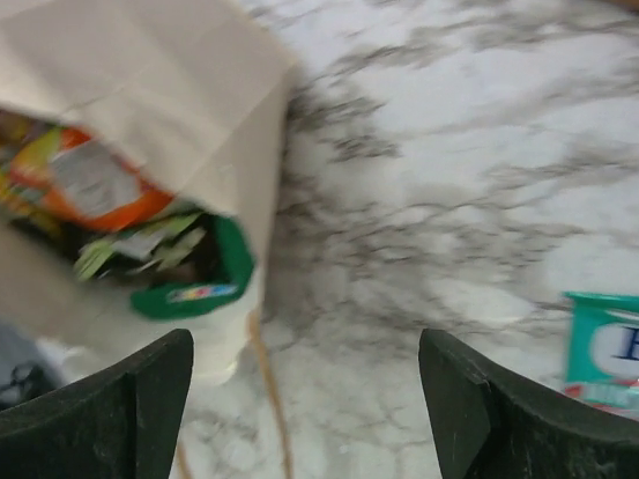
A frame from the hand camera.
**Question:** Is the teal packet positioned to the left or right of the gripper in this frame? Tell me briefly.
**Answer:** Right, no doubt.

**Question:** What is the projected distance from the fingertips to the teal packet along the approach direction? Tell me briefly.
**Answer:** 45 mm from the fingertips.

